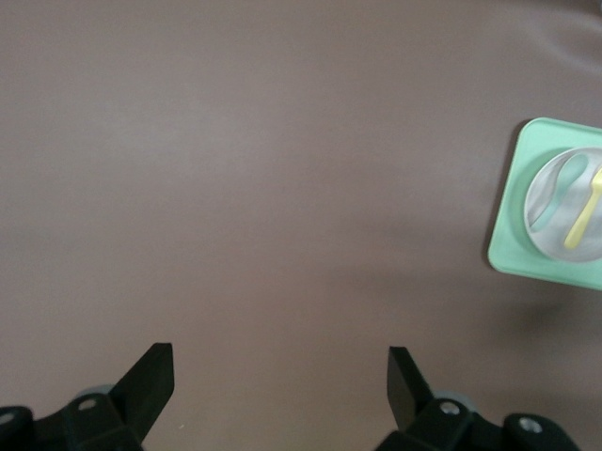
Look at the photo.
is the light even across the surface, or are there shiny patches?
it's uneven, with soft shiny patches and some darker shadowy areas.
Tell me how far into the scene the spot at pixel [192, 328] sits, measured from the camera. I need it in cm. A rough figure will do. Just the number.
63
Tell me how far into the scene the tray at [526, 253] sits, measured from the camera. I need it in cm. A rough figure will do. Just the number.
63
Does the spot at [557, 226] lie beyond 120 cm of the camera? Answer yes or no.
No
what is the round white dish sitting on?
it's sitting on the green tray.
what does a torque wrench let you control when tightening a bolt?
how much torque is applied
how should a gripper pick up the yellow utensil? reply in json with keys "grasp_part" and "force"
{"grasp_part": "handle", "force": "gentle"}
